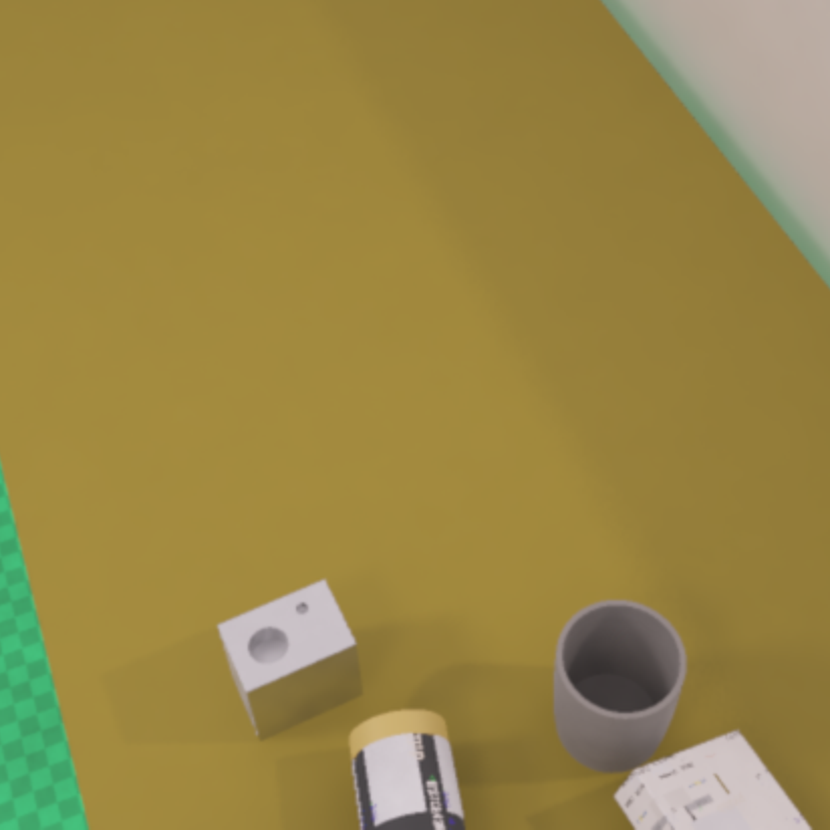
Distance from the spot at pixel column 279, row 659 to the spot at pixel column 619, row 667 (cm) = 22 cm
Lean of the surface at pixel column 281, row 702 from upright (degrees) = 0°
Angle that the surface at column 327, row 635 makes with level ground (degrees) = 0°
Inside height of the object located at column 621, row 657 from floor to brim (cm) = 9 cm
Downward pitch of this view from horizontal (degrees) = 53°
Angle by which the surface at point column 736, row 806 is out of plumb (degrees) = 66°
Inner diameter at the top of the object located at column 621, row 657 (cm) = 7 cm
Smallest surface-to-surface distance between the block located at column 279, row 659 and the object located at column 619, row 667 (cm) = 12 cm
